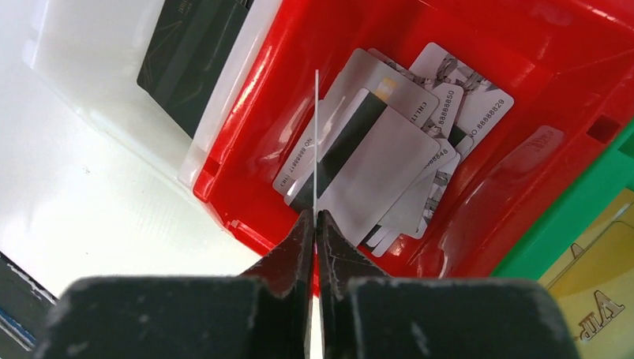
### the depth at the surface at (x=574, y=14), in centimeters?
about 10.7 centimeters

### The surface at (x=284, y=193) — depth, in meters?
about 0.218 meters

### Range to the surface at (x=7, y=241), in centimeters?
about 33.7 centimeters

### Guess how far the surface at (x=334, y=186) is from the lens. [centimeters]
about 20.3 centimeters

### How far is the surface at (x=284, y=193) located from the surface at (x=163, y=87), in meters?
about 0.107 meters

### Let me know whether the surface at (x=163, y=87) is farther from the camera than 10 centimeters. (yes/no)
yes

